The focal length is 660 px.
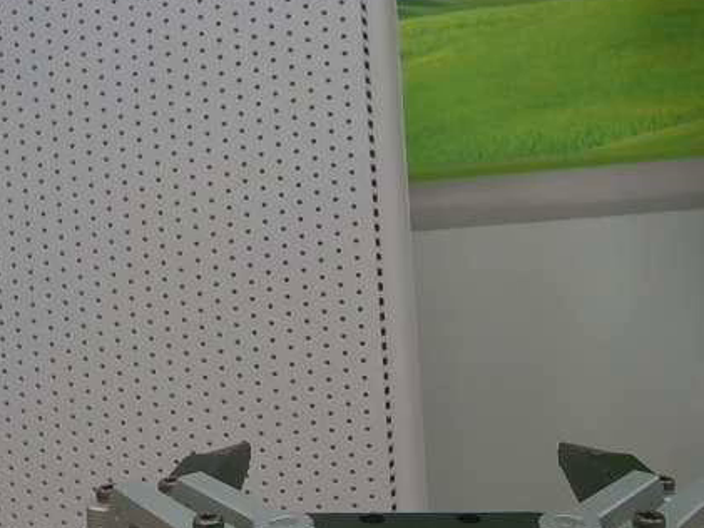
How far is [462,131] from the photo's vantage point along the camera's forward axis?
3.695 ft

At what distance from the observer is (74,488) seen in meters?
0.633

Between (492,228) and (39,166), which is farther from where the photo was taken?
(492,228)

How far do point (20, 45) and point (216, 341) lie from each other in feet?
1.135

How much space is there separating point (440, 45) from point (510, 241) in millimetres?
353

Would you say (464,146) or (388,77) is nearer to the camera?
(388,77)

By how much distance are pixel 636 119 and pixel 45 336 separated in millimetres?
939

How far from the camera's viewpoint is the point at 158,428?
62.7cm

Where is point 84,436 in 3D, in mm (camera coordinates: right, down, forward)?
(-259, 168, 635)

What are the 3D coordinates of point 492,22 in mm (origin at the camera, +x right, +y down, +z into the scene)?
(237, -405, 1126)

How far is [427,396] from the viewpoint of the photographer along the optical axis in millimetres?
1109

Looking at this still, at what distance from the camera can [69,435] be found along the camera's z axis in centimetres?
63.6

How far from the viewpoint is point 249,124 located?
62.9 centimetres

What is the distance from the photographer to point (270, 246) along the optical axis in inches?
24.49

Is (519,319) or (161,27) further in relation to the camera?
(519,319)

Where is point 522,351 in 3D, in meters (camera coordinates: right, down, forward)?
(0.288, 0.149, 1.099)

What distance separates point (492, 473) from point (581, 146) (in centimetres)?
57.2

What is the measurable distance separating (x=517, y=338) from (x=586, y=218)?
23.1 cm

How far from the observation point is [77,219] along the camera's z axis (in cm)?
64.5

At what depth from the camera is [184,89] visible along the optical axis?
0.638m

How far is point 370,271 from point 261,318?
0.365ft
